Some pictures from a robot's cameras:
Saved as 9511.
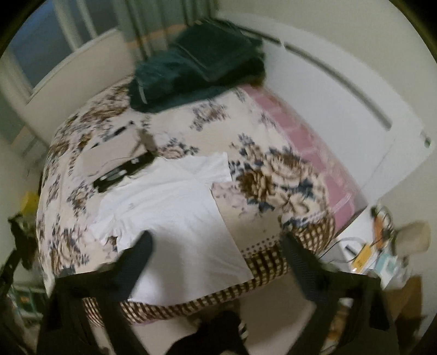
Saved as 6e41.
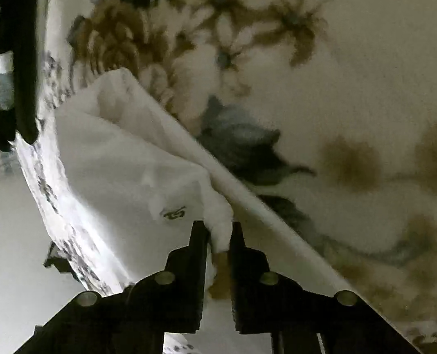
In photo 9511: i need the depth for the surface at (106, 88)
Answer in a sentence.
In camera coordinates, the surface at (106, 88) has a depth of 105.3 cm.

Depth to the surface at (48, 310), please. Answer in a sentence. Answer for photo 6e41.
In camera coordinates, the surface at (48, 310) has a depth of 134.1 cm.

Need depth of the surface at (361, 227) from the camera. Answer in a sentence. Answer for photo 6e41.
The surface at (361, 227) lies at roughly 10.6 cm from the camera.

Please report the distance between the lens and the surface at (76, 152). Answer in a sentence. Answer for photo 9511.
The surface at (76, 152) lies at roughly 76.2 cm from the camera.

